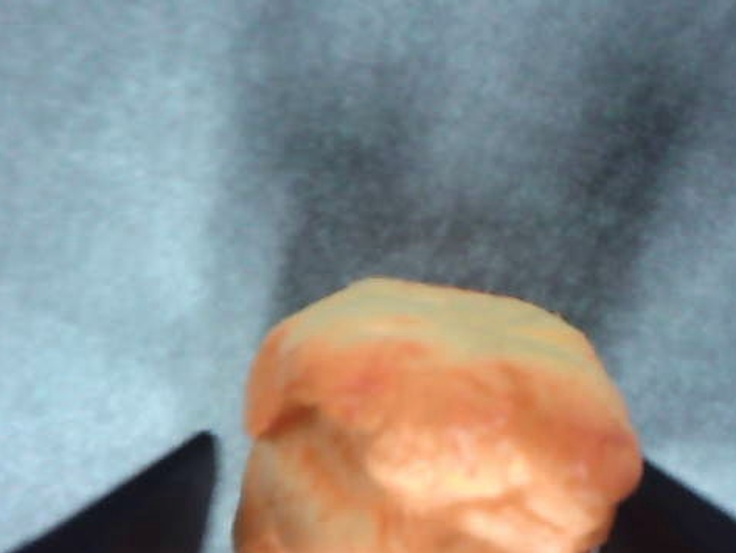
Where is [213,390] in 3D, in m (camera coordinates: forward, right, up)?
(0.137, -0.030, -0.022)

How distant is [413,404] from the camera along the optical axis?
0.281 feet

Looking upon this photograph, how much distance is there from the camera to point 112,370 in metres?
0.138

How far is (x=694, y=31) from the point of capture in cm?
10.3

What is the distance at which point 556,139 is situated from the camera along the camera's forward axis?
0.366ft

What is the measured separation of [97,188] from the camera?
127mm

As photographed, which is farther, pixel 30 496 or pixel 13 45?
pixel 30 496

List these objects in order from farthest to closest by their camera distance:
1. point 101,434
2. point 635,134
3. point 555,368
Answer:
point 101,434 > point 635,134 > point 555,368

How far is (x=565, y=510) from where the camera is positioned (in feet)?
0.274

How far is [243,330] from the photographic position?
0.431 feet

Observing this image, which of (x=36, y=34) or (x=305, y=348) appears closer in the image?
(x=305, y=348)

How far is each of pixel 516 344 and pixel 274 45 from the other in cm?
6.2

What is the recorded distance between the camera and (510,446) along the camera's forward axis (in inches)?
3.28

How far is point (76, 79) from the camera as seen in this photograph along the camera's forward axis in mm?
121

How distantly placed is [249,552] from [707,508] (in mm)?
61

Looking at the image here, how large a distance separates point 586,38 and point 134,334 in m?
0.095

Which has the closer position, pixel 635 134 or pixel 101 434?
pixel 635 134

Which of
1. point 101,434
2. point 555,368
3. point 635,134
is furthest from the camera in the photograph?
point 101,434

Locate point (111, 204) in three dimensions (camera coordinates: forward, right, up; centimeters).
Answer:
(12.7, -4.6, 1.3)

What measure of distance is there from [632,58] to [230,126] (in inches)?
2.57

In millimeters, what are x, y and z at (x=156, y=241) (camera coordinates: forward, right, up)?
(128, -38, 6)
